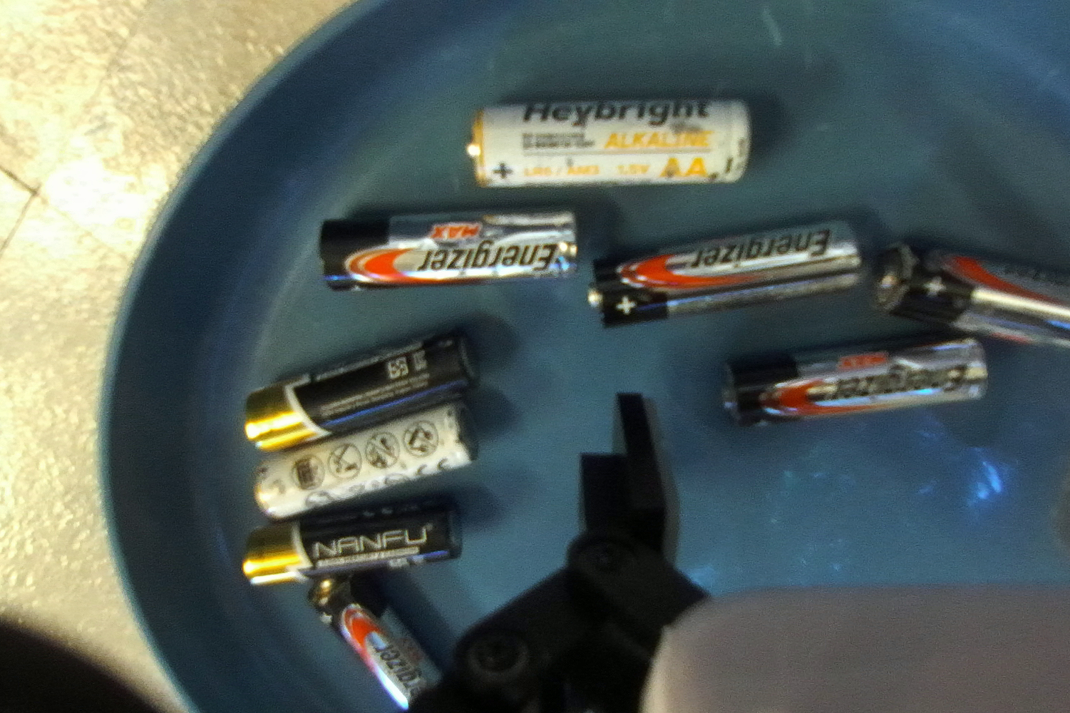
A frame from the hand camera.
If this photo were placed immediately to the right of another photo, would the blue plate at (987, 124) be closer to the join than to this photo's outer edge?
a) no b) yes
-> a
Which border of the image, left or right, is nearer to the blue plate at (987, 124)?
a) left b) right
-> b
